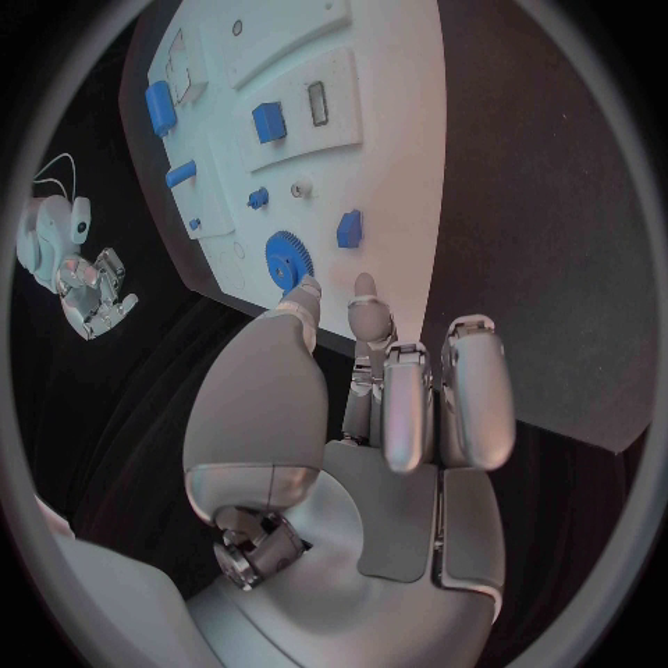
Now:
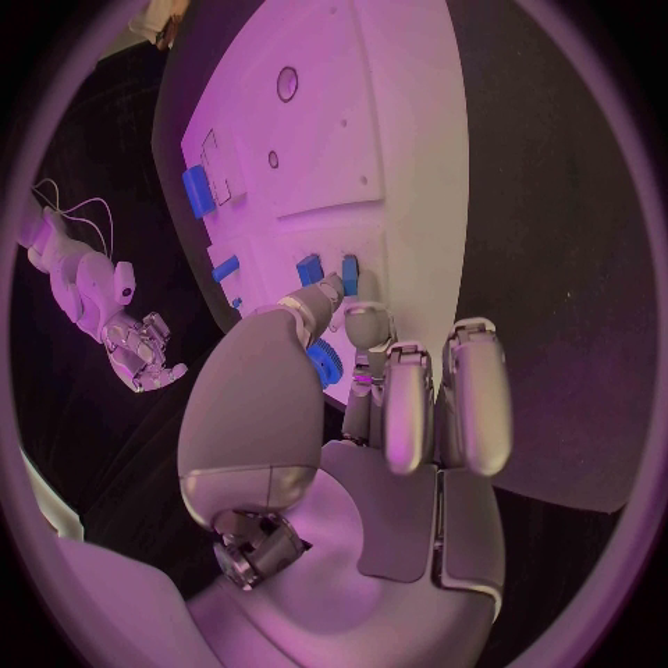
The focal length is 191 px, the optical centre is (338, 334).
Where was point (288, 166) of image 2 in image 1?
[253, 27]
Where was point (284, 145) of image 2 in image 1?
[251, 11]
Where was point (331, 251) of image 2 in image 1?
[295, 93]
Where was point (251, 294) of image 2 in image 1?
[209, 205]
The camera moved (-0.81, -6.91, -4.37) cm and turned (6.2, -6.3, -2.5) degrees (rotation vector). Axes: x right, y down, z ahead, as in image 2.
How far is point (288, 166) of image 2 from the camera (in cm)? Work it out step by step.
Same point in image 1: (253, 27)
Lens distortion: too large to triangulate
Depth ≈ 12.5 cm
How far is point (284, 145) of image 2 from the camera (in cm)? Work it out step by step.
Same point in image 1: (251, 11)
Lens distortion: too large to triangulate
Depth ≈ 11.7 cm
